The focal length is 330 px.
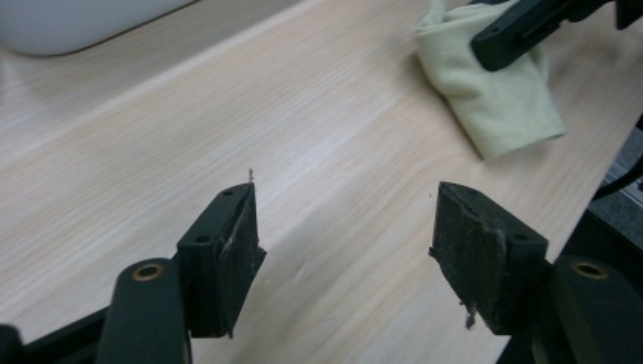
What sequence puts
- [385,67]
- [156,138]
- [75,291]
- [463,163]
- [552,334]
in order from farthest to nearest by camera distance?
[385,67] > [463,163] > [156,138] > [75,291] > [552,334]

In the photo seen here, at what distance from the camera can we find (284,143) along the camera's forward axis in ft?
0.53

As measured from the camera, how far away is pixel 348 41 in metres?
0.20

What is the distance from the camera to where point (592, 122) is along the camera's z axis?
20.3cm

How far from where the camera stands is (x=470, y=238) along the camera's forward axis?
0.08 metres

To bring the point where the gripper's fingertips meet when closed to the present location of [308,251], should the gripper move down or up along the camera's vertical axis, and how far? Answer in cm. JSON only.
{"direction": "down", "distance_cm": 2.2}

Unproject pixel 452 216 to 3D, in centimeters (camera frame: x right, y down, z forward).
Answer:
(3.5, 0.9, 8.8)

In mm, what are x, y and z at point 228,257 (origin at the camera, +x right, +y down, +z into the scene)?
(-21, 17, 73)

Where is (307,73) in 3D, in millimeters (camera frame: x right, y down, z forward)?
(-8, -60, 182)

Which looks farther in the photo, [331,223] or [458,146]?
[458,146]

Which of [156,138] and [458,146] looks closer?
[156,138]

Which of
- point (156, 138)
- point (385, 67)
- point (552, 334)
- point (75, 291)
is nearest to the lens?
point (552, 334)

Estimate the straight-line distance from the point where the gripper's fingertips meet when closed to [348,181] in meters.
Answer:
0.04

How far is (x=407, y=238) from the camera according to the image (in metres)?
0.15

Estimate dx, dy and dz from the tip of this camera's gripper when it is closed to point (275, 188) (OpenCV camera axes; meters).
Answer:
(-0.031, -0.004, 0.036)

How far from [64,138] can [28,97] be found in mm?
29

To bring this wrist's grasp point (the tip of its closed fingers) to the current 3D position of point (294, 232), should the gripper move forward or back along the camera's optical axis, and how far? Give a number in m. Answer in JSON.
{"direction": "forward", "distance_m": 0.029}

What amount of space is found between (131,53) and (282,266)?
0.13 m

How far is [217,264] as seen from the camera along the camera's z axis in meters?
0.07

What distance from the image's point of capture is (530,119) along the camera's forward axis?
0.572 feet

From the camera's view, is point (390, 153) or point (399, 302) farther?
point (390, 153)

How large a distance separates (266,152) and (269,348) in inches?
3.29

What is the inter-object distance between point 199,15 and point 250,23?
0.03 m

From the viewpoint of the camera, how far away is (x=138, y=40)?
0.17m

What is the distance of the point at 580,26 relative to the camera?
0.814 ft

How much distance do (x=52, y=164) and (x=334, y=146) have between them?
0.12 meters
